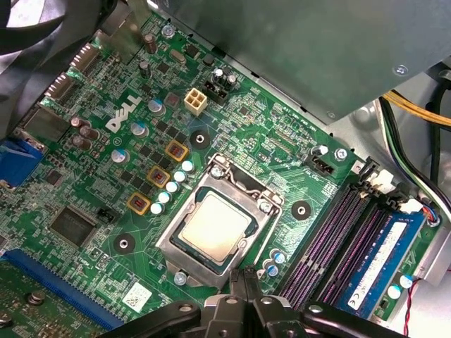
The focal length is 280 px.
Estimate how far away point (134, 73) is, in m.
0.17
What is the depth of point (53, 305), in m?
0.13
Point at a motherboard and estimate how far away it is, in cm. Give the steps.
Location: (168, 175)
Edges: (89, 298), (240, 72)
Apparent size = sqrt((240 - 89)**2 + (298 - 72)**2) = 272 px
Physical size ~ 16.0 cm
Depth = focal length * physical size / apparent size = 280 * 16.0 / 272 = 16.5 cm
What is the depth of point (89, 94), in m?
0.17
